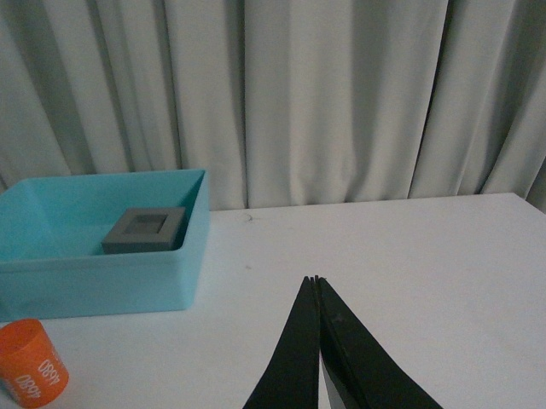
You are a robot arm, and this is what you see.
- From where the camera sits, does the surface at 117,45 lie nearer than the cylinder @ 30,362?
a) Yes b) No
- b)
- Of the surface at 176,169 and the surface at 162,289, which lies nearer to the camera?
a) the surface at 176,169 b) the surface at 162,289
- b)
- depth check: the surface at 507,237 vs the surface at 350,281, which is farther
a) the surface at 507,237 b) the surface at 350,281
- a)
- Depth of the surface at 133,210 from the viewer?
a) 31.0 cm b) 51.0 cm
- b)
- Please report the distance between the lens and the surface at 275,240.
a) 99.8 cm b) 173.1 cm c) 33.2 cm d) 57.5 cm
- d)
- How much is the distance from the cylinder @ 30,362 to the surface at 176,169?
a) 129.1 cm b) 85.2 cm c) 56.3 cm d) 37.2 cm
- d)
